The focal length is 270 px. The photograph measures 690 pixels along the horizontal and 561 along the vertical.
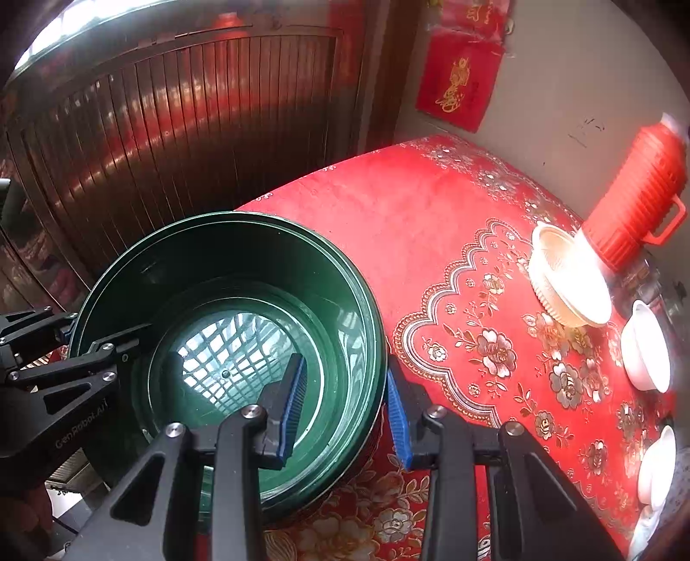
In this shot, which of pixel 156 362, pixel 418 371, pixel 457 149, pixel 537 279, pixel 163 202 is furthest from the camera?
pixel 457 149

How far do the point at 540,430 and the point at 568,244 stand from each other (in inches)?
9.75

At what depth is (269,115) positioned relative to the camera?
1.396 feet

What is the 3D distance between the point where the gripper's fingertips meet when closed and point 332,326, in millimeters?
32

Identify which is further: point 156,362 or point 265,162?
point 265,162

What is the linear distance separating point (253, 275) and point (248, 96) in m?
0.40

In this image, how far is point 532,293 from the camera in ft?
0.82

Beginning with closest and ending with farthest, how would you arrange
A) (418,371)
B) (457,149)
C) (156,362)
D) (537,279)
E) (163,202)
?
(156,362) → (418,371) → (537,279) → (163,202) → (457,149)

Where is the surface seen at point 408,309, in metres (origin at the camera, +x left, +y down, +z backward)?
(-0.056, 0.014, -0.219)

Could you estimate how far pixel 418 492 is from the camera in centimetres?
13.5

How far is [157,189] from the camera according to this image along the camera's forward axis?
0.35 m

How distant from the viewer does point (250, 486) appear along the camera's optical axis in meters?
0.05

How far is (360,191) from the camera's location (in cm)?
31.3

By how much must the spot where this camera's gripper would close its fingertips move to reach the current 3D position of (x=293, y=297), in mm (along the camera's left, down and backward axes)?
(34, -33, -47)

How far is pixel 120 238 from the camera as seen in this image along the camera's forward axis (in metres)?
0.34

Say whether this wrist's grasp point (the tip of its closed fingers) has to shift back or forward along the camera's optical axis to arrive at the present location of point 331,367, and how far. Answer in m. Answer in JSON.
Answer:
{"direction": "forward", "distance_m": 0.025}

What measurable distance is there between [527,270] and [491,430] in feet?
0.92

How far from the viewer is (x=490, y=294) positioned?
0.24 metres

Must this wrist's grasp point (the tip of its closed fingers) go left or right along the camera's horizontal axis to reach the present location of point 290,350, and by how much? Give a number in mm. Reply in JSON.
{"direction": "left", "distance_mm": 34}

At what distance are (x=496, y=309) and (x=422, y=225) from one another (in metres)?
0.12

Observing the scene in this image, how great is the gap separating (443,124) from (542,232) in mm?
474

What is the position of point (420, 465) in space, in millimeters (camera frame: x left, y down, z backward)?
(-23, 50, -62)

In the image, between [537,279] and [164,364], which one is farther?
[537,279]

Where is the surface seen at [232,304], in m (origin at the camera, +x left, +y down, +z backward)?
(0.079, 0.009, -0.179)

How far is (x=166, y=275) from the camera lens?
155 mm

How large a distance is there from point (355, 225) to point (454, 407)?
19.9cm

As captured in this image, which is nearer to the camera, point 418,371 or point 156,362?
point 156,362
